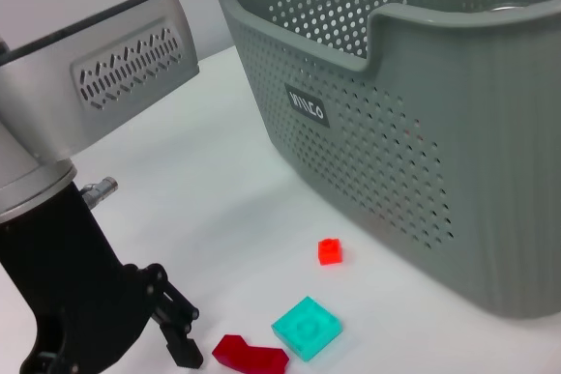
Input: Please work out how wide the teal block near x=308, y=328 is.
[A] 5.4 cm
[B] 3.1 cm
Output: B
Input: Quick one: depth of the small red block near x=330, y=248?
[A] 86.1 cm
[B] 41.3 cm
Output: B
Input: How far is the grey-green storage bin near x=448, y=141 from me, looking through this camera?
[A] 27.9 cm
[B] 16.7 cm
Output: A
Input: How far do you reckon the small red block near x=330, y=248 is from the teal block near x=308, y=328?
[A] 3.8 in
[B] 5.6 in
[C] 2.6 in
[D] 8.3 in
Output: C
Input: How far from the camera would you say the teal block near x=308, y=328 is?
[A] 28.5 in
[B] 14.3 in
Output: B
